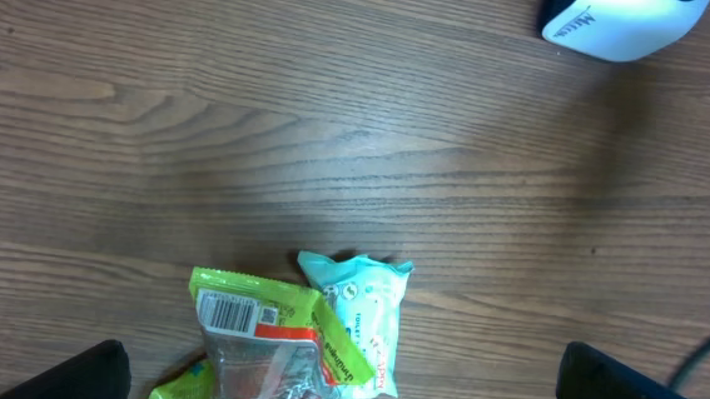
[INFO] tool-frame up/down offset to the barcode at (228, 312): down by 8.5 cm
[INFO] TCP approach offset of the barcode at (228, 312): 12.5 cm
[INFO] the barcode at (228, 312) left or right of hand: left
